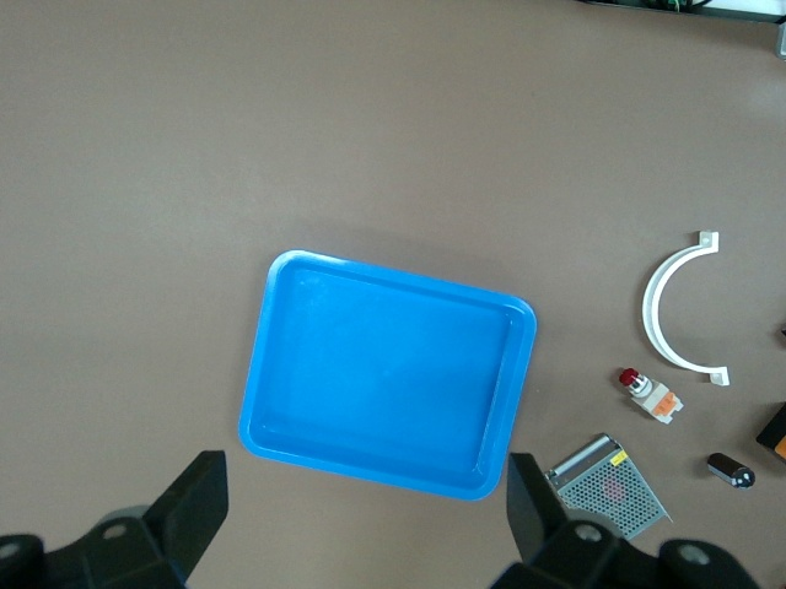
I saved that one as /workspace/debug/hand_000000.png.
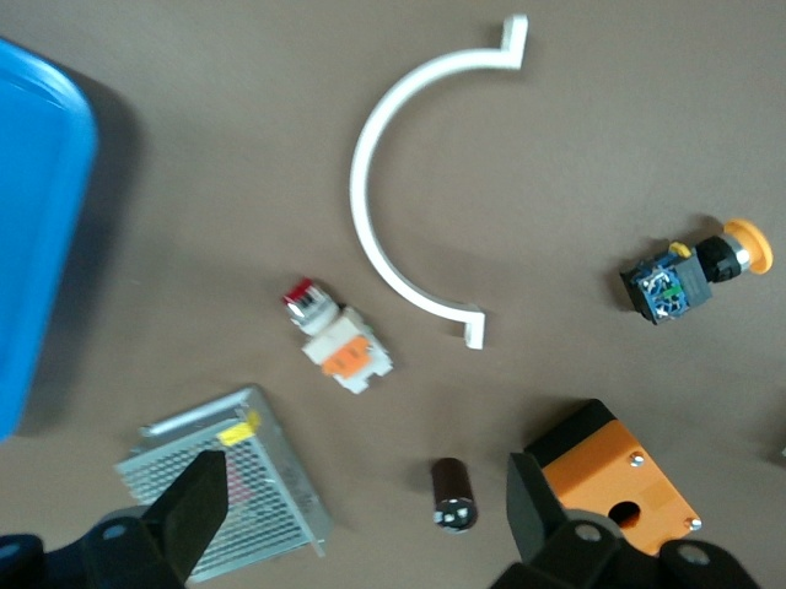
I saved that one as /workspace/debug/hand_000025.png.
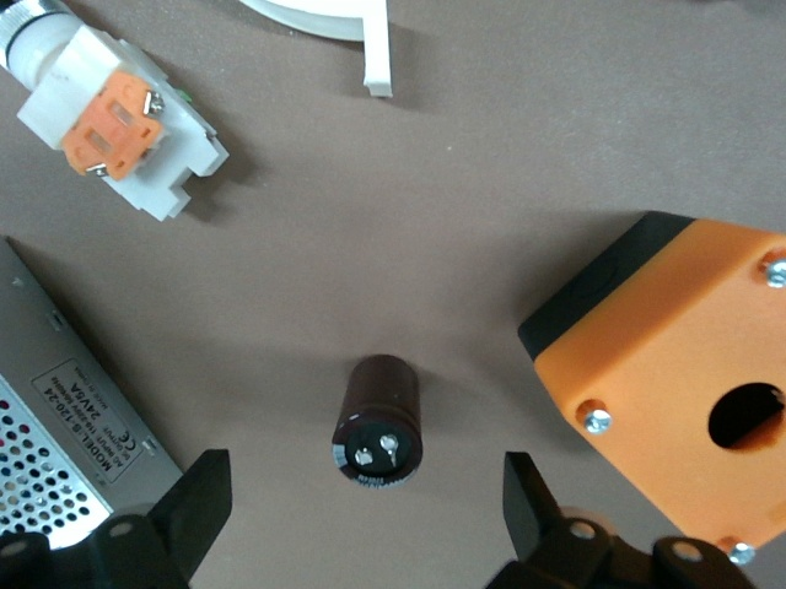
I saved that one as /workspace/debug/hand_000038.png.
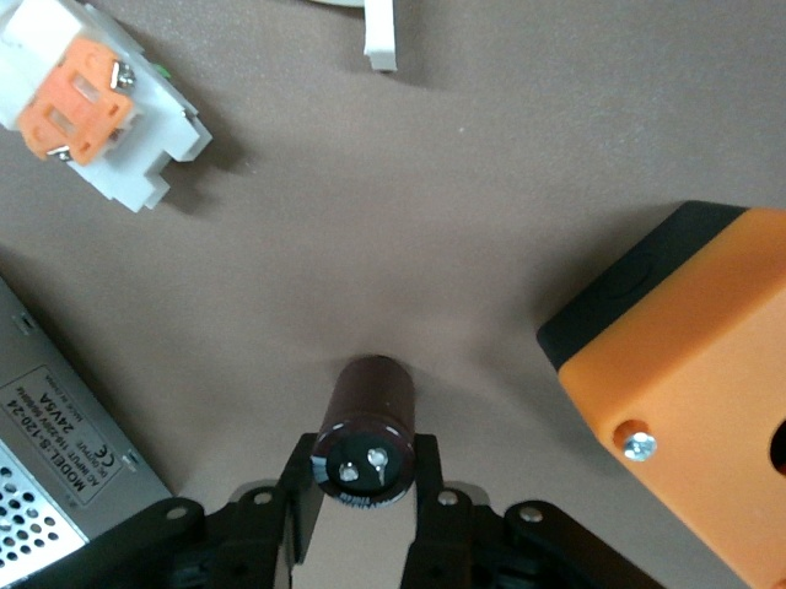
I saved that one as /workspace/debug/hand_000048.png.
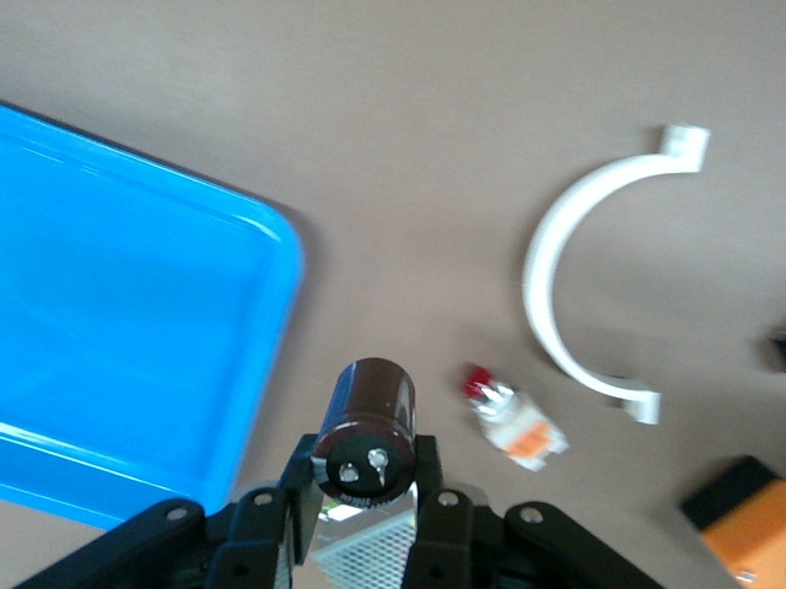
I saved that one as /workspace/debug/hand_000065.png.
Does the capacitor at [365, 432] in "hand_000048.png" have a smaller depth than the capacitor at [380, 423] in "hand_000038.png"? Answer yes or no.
Yes.
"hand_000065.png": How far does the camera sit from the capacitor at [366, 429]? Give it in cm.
13.1cm.
